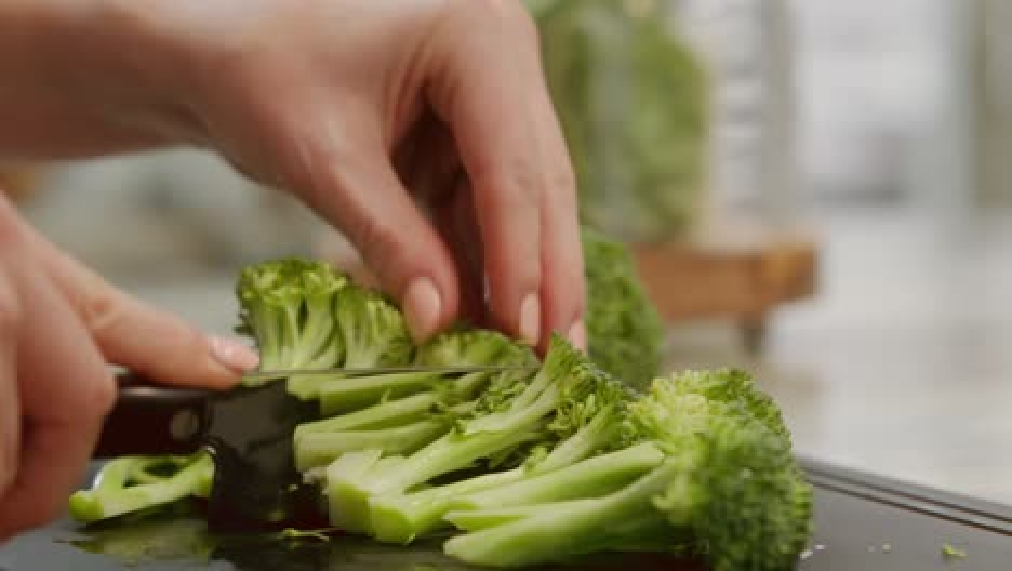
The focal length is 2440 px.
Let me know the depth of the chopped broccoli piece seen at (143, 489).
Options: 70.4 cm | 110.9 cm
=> 70.4 cm
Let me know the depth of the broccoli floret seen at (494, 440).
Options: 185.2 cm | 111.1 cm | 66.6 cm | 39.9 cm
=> 66.6 cm
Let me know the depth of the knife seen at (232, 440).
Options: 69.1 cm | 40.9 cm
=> 69.1 cm
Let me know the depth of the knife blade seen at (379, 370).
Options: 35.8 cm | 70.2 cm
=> 70.2 cm
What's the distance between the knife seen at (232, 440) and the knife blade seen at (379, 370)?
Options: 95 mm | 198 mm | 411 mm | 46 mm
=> 46 mm
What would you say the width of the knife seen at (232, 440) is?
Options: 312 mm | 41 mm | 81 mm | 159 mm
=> 41 mm
